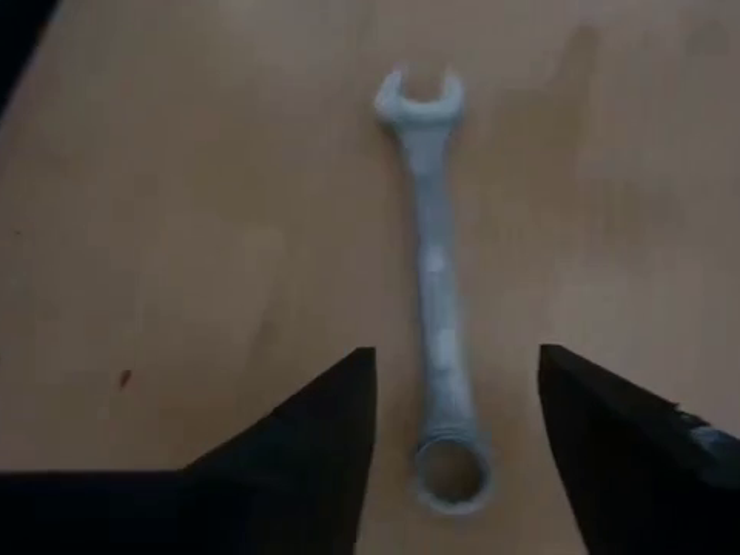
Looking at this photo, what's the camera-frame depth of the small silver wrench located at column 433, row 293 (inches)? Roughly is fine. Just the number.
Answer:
6
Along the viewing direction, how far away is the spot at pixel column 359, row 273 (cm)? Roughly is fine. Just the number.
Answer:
16
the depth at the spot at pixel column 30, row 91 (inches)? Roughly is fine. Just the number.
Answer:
8
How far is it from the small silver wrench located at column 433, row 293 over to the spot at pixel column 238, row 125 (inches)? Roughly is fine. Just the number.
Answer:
4
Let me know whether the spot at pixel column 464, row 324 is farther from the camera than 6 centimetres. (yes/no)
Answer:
yes
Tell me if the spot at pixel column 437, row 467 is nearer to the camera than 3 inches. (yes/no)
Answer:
no
